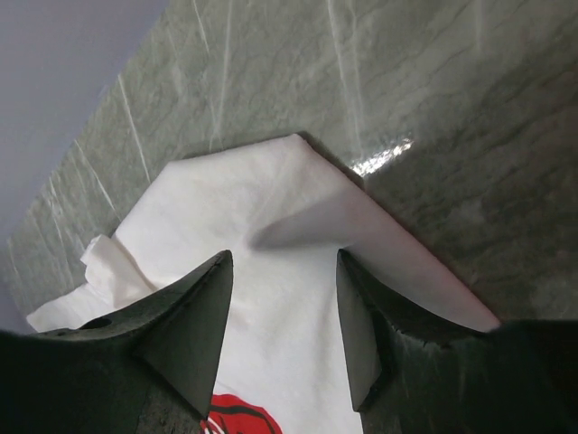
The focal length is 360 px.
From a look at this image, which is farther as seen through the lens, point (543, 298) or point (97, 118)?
point (97, 118)

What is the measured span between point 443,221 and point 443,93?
4.1 centimetres

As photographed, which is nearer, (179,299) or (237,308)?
(179,299)

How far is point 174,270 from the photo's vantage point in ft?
0.728

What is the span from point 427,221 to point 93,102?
0.217 metres

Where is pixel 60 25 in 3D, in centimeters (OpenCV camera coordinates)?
(-10.3, -8.2, 15.2)

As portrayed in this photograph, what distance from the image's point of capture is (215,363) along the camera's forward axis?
4.66 inches

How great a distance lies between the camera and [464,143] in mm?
107

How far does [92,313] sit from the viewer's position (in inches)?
14.67

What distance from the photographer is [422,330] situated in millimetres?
69

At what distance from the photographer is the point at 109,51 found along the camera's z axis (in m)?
0.184

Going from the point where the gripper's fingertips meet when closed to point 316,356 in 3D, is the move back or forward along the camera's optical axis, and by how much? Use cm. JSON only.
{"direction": "forward", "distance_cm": 2.7}

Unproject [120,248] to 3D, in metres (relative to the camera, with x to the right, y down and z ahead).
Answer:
(-0.126, 0.024, 0.254)

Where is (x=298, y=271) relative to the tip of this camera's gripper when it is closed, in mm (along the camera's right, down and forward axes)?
(6, 8, 15)

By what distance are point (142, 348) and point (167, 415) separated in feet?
0.082

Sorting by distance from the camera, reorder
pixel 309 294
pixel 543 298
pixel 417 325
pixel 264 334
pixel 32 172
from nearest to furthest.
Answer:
pixel 417 325 → pixel 543 298 → pixel 309 294 → pixel 264 334 → pixel 32 172

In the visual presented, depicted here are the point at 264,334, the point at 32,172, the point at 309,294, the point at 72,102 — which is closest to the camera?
the point at 309,294

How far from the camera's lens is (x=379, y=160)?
125 millimetres

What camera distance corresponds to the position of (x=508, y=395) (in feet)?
0.112

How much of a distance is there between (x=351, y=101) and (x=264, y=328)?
0.126 m

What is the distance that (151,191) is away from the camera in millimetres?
214

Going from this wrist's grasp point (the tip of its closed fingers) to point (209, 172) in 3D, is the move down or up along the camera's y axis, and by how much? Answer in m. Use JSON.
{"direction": "up", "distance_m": 0.040}

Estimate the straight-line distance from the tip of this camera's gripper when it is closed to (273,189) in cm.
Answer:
3.1

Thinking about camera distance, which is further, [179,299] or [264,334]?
[264,334]

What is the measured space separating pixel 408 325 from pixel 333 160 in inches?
3.07

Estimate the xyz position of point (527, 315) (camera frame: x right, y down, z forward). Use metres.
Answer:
(0.075, 0.032, 0.113)

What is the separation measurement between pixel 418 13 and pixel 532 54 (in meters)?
0.033
